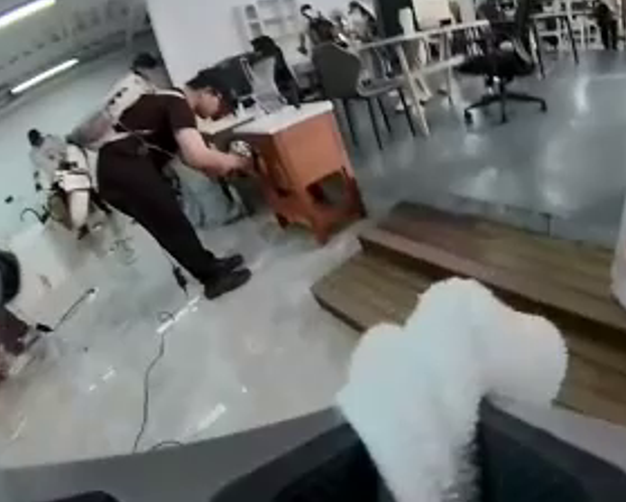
Compare point (155, 3) with point (339, 160): which one is closer to the camera?
Point (339, 160).
Which is the more distant of point (564, 211) and point (465, 164)?
Point (465, 164).
Which has the larger depth value, point (261, 364) or point (465, 155)?
Point (465, 155).
Find the distance between point (402, 79) and the camera. In m, please. Roughly is fine.
2.4 m.
How distant is point (402, 79) from point (261, 364)? In m, please. Roughly is fine.
2.2 m.
How far apart are point (339, 160) and point (564, 211) in real space, point to point? In m, please. Roughly is fine.
1.4 m.
